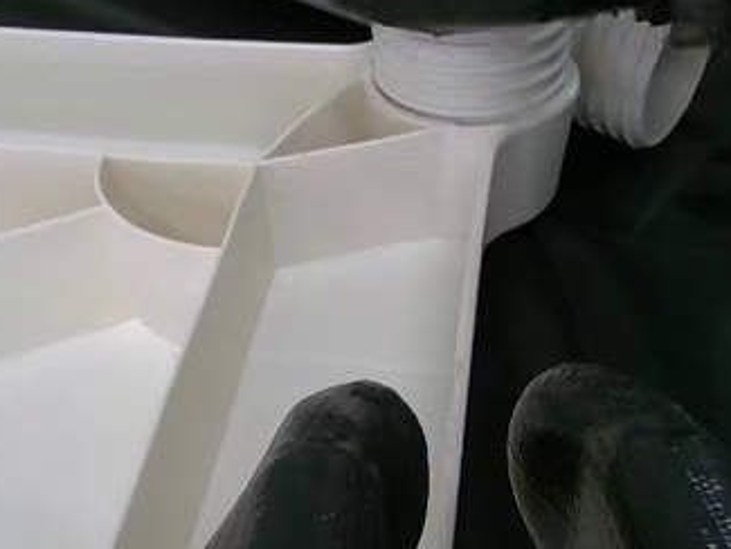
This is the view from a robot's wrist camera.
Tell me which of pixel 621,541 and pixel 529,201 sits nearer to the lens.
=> pixel 621,541
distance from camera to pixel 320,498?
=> 72 mm
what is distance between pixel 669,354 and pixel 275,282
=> 103 mm
